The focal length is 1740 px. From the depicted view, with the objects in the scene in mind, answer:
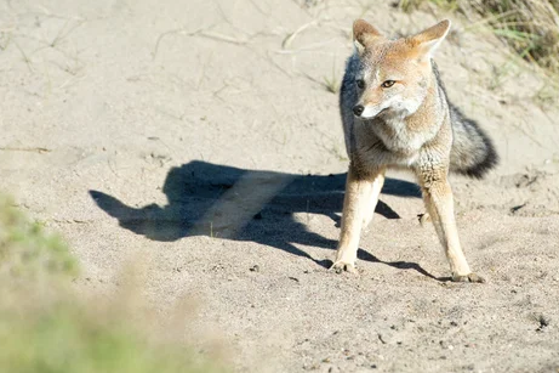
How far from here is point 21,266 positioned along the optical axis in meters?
6.66

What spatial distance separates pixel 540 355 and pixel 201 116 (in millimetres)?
7074

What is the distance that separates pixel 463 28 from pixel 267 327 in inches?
361

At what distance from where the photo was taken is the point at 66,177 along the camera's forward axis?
12.5m

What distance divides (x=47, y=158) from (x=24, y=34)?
7.84 feet

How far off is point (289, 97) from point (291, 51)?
2.92 ft

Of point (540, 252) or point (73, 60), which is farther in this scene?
point (73, 60)

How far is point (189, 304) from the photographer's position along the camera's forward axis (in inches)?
249

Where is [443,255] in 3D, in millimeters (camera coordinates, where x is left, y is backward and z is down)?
(-1088, -11593, 459)

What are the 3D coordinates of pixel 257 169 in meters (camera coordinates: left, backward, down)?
(0.17, -13.83, -0.13)

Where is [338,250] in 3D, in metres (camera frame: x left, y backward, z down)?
(-0.36, -10.69, 0.39)

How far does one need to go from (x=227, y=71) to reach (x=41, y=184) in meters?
3.46

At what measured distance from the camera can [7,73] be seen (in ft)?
47.0

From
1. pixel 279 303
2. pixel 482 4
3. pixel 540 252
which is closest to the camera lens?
pixel 279 303

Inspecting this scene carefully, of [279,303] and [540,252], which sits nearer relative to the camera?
[279,303]

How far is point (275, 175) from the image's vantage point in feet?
45.1

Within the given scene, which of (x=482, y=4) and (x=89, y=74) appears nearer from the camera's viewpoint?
(x=89, y=74)

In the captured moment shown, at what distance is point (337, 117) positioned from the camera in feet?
49.8

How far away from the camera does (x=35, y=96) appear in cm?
1403

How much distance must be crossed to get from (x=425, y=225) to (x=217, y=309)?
163 inches

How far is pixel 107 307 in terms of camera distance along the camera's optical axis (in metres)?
6.01

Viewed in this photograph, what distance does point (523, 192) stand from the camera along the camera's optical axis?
13.8m

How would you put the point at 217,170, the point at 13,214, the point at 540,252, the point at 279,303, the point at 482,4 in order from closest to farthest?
the point at 13,214
the point at 279,303
the point at 540,252
the point at 217,170
the point at 482,4
